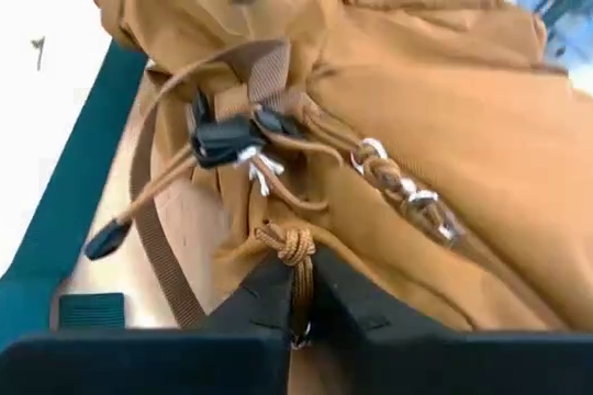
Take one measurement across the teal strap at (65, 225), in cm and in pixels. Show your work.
Real span ≈ 2.6 cm
Opposite edges: (35, 213), (85, 234)
Span in the image = √((85 - 35)² + (234 - 213)²) = 54 px
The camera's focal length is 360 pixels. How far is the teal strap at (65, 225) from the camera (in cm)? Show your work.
Depth = focal length × real span / span in the image = 360 × 2.6 / 54 = 17.3 cm
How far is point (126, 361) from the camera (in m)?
0.034
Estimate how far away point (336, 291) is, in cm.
7.3
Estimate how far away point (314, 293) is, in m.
0.087
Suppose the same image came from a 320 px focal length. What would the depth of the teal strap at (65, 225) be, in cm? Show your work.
Depth = focal length × real span / span in the image = 320 × 2.6 / 54 = 15.4 cm
